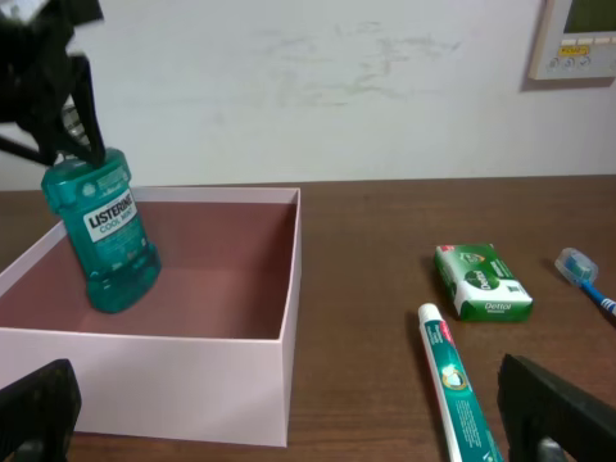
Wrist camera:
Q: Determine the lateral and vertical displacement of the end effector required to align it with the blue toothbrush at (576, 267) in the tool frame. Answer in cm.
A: The alignment correction needed for the blue toothbrush at (576, 267) in the gripper frame is 28.0 cm right and 12.3 cm down.
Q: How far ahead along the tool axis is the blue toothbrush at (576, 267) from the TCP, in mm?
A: Approx. 269 mm.
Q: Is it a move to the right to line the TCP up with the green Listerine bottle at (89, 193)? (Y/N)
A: N
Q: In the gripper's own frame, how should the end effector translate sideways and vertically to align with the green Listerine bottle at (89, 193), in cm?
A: Aligning the claw with the green Listerine bottle at (89, 193) in the gripper's frame takes 14.4 cm left and 3.4 cm down.
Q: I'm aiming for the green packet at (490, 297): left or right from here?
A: The green packet at (490, 297)? right.
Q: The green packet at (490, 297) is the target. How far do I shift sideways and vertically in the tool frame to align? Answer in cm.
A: To line the gripper up with the green packet at (490, 297) in its own frame, it should move 17.3 cm right and 12.0 cm down.
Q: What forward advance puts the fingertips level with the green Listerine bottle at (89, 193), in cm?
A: The green Listerine bottle at (89, 193) is 22.5 cm ahead.
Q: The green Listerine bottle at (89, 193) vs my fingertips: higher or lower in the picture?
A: In the picture, the green Listerine bottle at (89, 193) appears higher than the fingertips.
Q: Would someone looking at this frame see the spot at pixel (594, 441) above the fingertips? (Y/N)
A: N.
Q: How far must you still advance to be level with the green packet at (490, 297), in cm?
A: Something like 21.5 cm.
